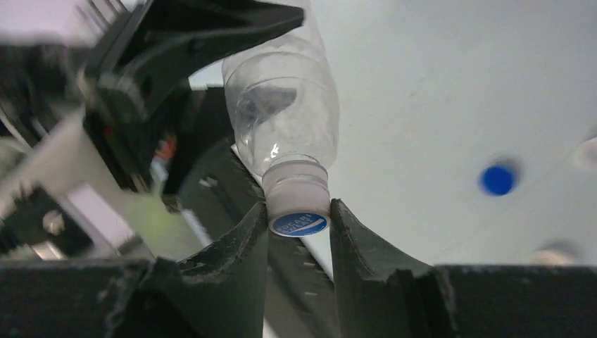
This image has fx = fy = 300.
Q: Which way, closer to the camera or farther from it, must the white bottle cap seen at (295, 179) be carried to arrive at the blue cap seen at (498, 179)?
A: Farther.
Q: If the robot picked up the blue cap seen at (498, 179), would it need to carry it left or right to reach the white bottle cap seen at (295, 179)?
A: Left.
